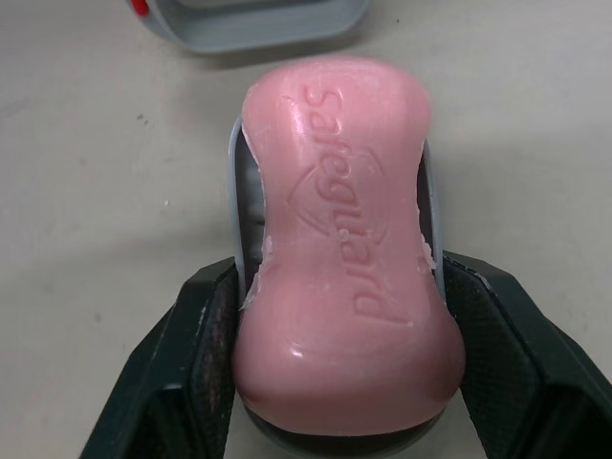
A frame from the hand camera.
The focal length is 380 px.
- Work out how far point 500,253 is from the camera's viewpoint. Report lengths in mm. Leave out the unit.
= 103
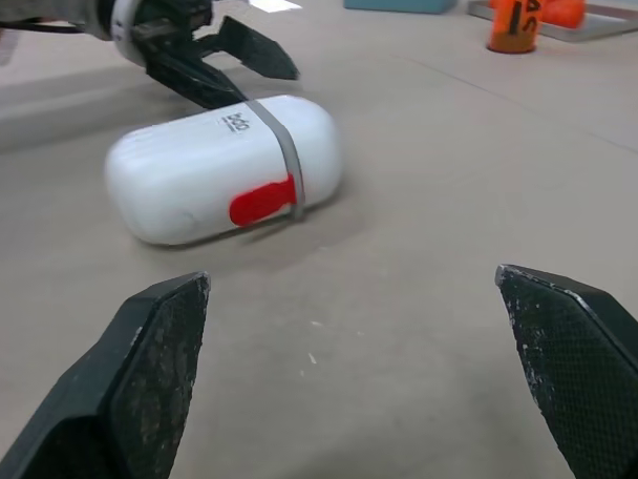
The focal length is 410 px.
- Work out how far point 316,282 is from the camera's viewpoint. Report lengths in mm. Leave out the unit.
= 164
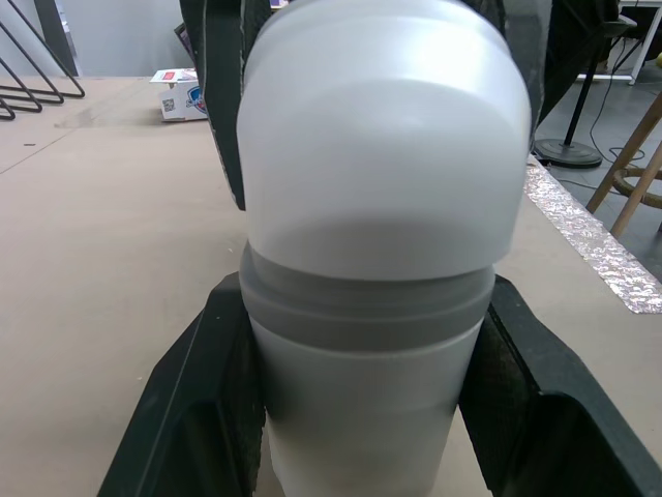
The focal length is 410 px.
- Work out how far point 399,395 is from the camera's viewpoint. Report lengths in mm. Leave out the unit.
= 65
